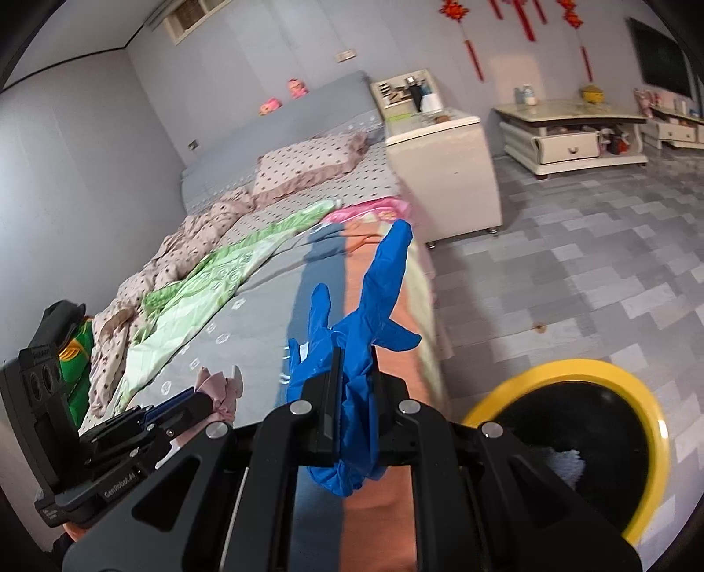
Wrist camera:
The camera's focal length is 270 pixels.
I need to know which of the blue rubber glove at pixel (x=369, y=308) and pixel (x=231, y=261) is farther from the camera. Tell me briefly.
Pixel (x=231, y=261) sits farther back.
How far away from the viewer does pixel (x=147, y=300) sit, in centimetres? Tell me briefly.
Close to 109.2 cm.
From where the camera sits, does pixel (x=359, y=280) lie nearer than pixel (x=471, y=402)?
Yes.
